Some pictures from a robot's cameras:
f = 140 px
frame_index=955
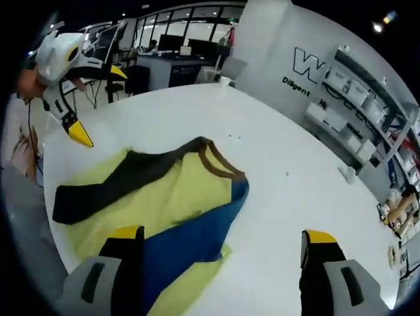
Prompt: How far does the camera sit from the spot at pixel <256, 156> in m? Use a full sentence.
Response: The spot at pixel <256, 156> has a depth from the camera of 0.44 meters.

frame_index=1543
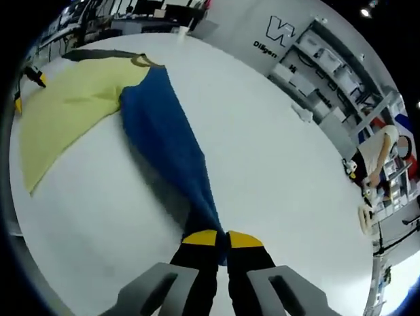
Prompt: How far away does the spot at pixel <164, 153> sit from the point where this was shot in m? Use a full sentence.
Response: By my estimate, the spot at pixel <164, 153> is 0.17 meters from the camera.

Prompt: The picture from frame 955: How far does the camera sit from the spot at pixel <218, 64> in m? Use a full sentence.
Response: The camera sees the spot at pixel <218, 64> at a depth of 2.23 meters.

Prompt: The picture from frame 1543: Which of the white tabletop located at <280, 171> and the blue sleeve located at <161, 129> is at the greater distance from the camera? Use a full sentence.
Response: Seen from the camera, of the white tabletop located at <280, 171> and the blue sleeve located at <161, 129> the further one is the white tabletop.

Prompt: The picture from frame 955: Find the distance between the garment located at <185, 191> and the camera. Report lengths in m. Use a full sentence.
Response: From the lens, the garment located at <185, 191> is about 0.28 meters away.

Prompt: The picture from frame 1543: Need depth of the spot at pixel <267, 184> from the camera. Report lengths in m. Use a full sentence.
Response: From where the picture was taken, the spot at pixel <267, 184> is about 0.25 meters away.

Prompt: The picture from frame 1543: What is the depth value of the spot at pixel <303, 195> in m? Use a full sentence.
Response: By my estimate, the spot at pixel <303, 195> is 0.28 meters from the camera.

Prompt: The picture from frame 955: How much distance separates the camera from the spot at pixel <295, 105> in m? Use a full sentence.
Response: The spot at pixel <295, 105> lies at roughly 2.04 meters from the camera.

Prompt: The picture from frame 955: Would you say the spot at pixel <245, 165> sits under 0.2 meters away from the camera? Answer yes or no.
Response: No.

